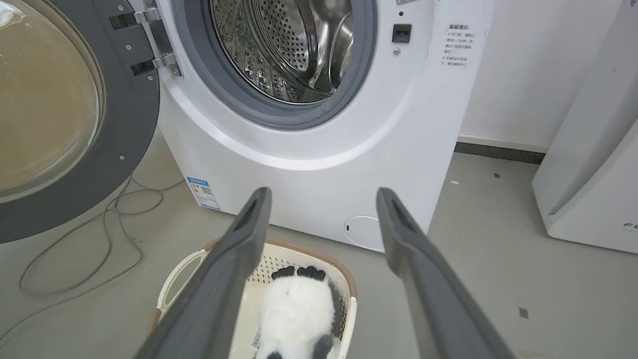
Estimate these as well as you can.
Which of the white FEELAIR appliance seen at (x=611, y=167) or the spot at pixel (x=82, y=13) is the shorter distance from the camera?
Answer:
the spot at pixel (x=82, y=13)
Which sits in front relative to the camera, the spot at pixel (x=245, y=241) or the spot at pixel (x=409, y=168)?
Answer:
the spot at pixel (x=245, y=241)
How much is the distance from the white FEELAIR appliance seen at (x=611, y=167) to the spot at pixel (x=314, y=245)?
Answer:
around 62.2 cm
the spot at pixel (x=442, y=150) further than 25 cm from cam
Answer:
yes
